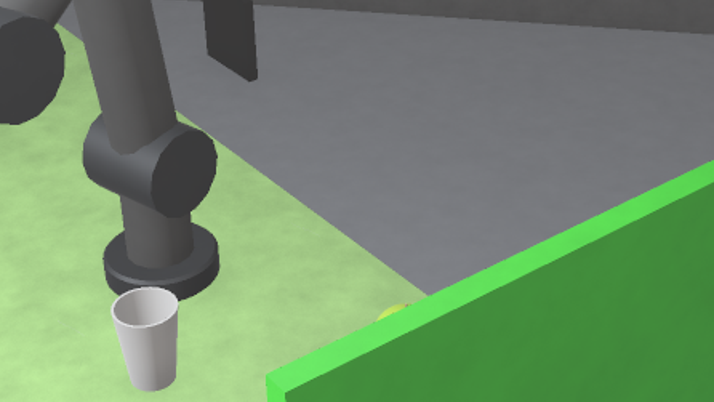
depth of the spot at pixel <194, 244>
That's 163 centimeters.
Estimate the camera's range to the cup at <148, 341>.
140 centimeters from the camera.
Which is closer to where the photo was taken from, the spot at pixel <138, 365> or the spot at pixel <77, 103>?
the spot at pixel <138, 365>
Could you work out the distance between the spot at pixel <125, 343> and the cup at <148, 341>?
Looks like 3 centimeters.
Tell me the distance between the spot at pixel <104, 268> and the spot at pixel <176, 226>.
Looks like 11 centimeters.
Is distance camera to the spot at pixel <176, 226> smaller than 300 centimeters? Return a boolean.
True
